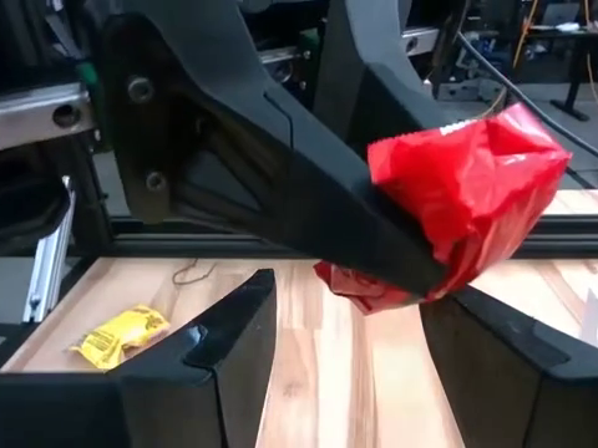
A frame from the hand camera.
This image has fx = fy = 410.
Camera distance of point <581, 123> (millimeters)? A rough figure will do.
Roughly 3111 millimeters.
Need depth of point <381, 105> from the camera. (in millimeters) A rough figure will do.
It's about 101 millimeters away.
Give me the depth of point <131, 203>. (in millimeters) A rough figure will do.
About 103 millimeters from the camera.
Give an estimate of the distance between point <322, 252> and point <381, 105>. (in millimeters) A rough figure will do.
Best guess: 42 millimeters.
